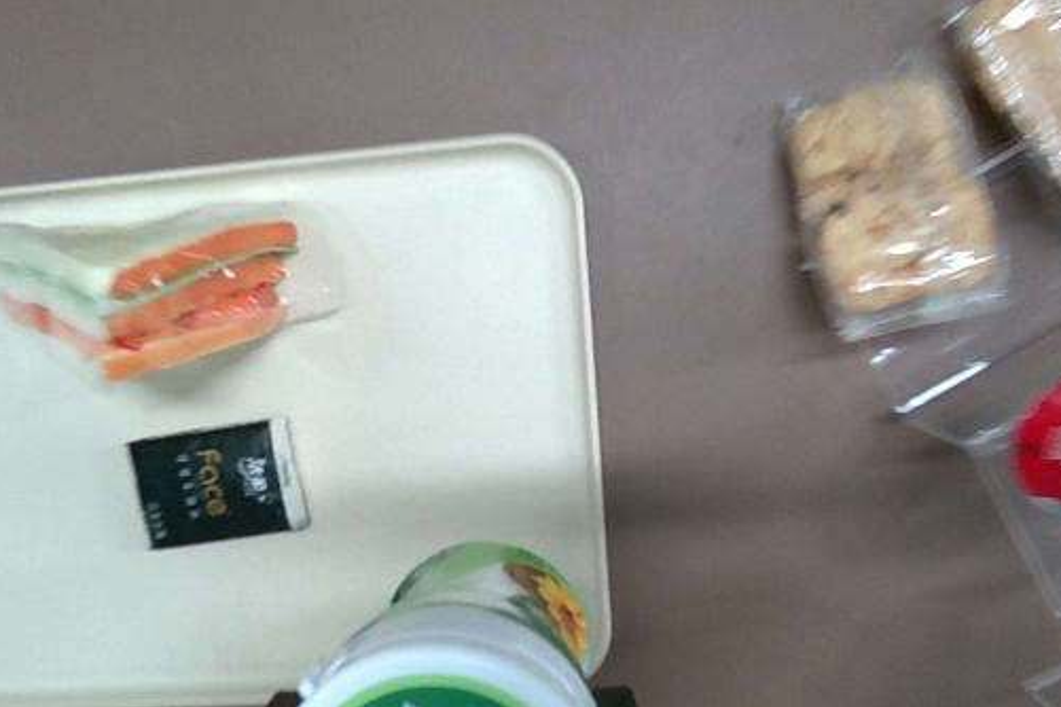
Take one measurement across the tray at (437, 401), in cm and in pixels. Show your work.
Actual size ≈ 26.8 cm
Edges: (193, 170), (250, 700)
Size in pixels = √((250 - 193)² + (700 - 170)²) = 533 px
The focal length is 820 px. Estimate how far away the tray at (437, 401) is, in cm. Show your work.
Depth = focal length · actual size / size in pixels = 820 · 26.8 / 533 = 41.2 cm
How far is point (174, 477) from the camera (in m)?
0.38
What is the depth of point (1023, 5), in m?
0.33
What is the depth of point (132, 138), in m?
0.39
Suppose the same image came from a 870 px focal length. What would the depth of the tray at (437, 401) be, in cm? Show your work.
Depth = focal length · actual size / size in pixels = 870 · 26.8 / 533 = 43.7 cm
